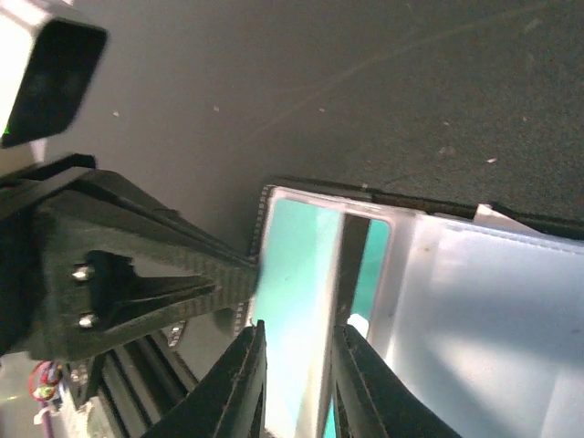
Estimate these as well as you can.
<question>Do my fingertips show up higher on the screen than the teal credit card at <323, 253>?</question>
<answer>no</answer>
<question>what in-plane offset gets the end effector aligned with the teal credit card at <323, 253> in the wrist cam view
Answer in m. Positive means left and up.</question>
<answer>[-0.009, 0.006]</answer>
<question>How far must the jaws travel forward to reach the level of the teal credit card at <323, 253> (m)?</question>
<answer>0.037</answer>
